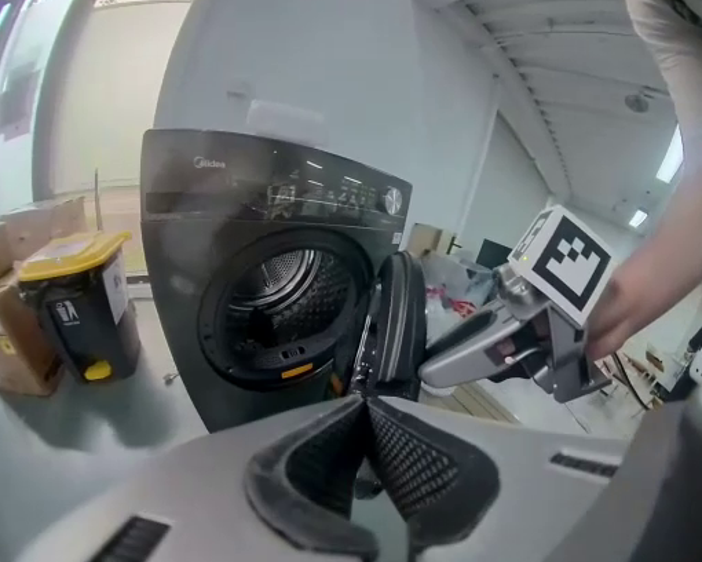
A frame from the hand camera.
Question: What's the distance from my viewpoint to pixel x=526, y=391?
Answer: 1420 millimetres

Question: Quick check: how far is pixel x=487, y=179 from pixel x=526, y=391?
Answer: 2413 millimetres

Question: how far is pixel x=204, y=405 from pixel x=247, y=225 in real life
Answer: 475 millimetres

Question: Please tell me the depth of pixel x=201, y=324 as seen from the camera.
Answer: 369 millimetres

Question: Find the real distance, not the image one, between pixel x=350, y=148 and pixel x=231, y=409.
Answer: 1381 millimetres

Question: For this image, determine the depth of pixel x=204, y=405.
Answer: 433 millimetres

